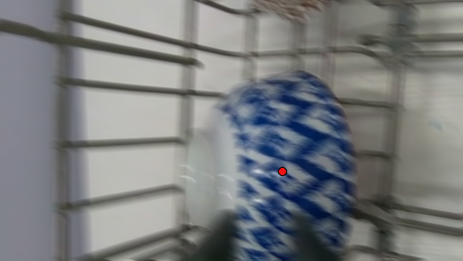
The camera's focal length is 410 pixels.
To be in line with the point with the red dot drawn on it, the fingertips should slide 0.2 inches to the right.
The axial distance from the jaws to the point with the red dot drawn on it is 1.0 inches.
